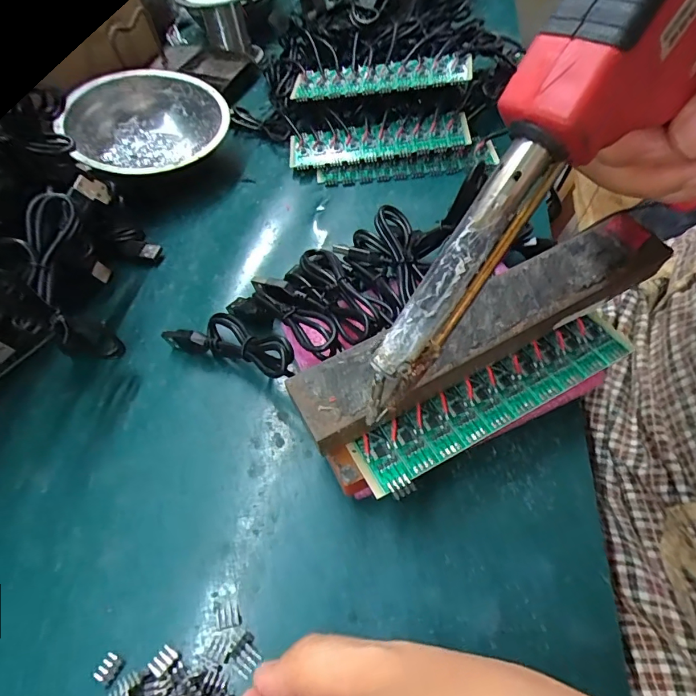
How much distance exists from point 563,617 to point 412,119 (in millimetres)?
343

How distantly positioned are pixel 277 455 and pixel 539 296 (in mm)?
146

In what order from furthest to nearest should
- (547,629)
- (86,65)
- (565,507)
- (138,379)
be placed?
(86,65)
(138,379)
(565,507)
(547,629)

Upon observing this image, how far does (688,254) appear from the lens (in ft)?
1.011

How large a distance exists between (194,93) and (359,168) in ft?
0.556

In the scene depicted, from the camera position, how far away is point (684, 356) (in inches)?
10.71

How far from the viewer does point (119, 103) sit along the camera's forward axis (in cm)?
38.6

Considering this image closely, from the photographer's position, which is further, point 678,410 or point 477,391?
point 678,410

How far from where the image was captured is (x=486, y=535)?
0.196 m

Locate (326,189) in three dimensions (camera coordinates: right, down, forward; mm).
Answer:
(-17, -122, 349)

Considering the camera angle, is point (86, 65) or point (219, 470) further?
point (86, 65)

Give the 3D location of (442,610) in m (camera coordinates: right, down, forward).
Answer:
(0.038, 0.105, 0.181)

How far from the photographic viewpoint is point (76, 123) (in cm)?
36.1

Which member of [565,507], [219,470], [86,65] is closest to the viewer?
[565,507]

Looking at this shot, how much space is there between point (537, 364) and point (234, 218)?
240mm

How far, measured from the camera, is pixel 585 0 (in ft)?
0.392

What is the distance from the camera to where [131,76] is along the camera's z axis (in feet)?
1.271

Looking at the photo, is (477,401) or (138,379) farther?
(138,379)

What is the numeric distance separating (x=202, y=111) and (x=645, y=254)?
1.184 ft

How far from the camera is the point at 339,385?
186 millimetres

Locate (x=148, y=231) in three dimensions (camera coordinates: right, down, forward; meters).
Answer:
(-0.149, -0.087, 0.338)

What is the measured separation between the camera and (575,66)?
0.392 feet

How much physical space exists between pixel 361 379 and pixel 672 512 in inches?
8.26
